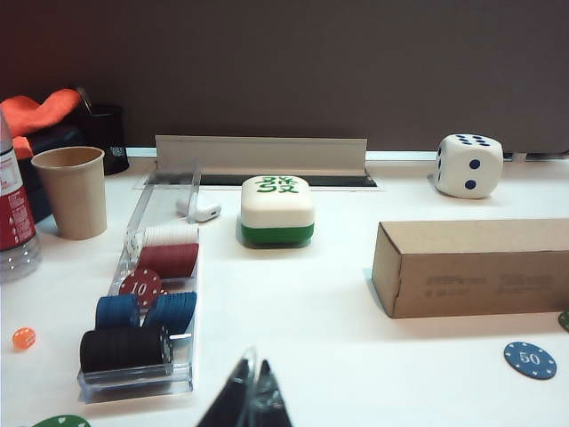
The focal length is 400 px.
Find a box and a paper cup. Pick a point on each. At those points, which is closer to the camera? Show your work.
Box: at (471, 267), depth ≈ 35.4 cm
Paper cup: at (71, 191), depth ≈ 44.5 cm
Depths: 35.4 < 44.5
Closer: box
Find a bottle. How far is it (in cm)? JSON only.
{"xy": [13, 222], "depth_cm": 38.5}
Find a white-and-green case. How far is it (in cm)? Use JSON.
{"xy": [276, 209], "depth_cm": 44.8}
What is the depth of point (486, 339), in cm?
34.8
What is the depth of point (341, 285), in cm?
41.3
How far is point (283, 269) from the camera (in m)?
0.435
